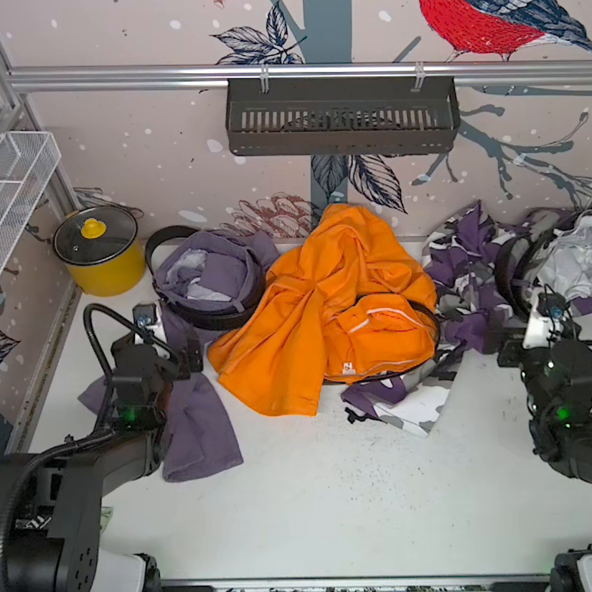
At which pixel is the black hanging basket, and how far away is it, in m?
(285, 117), 1.082 m
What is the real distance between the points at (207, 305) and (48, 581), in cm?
61.8
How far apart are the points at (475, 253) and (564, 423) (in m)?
0.519
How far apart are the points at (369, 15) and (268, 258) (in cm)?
50.6
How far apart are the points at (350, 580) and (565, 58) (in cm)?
95.8
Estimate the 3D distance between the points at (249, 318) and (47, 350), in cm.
45.1
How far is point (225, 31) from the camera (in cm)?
92.0
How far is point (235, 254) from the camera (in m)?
1.103
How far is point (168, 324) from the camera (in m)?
1.035
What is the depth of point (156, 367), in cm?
71.5
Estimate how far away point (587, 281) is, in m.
1.104
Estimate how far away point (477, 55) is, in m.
0.950
